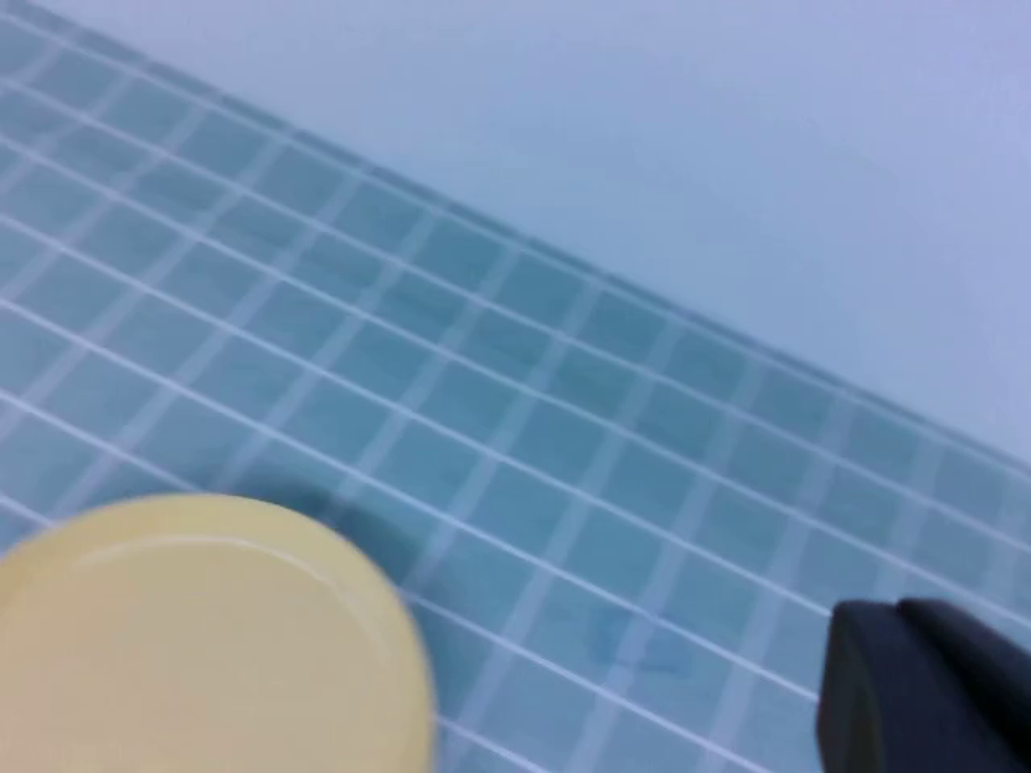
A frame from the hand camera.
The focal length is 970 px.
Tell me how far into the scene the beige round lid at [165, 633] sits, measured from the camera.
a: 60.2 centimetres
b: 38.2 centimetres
b: 38.2 centimetres
